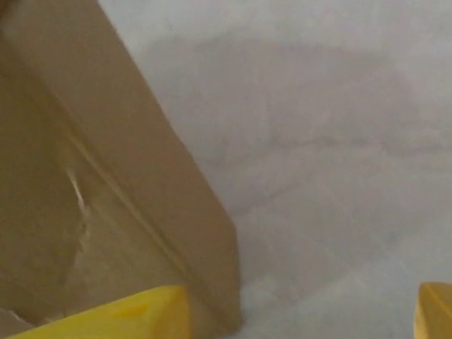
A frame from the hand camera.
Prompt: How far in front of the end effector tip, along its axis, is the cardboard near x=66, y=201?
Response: approx. 3.2 cm

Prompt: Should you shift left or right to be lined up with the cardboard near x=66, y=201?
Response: left

